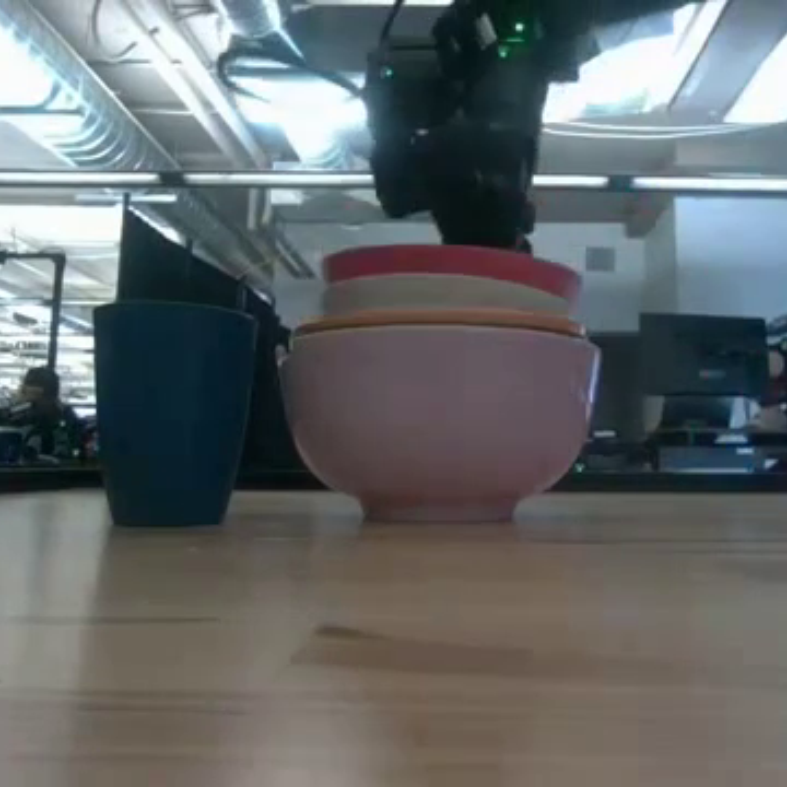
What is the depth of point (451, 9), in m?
0.493
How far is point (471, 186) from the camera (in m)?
0.446
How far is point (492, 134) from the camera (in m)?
0.406
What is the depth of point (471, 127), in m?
0.408
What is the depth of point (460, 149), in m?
0.406
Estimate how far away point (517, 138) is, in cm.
40.6
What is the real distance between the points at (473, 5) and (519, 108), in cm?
7.9
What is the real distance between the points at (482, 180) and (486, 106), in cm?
7.4
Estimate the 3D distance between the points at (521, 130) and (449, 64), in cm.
8.3
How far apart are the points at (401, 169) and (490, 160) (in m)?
0.100
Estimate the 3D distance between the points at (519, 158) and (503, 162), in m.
0.010
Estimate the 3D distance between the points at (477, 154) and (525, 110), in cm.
10.6
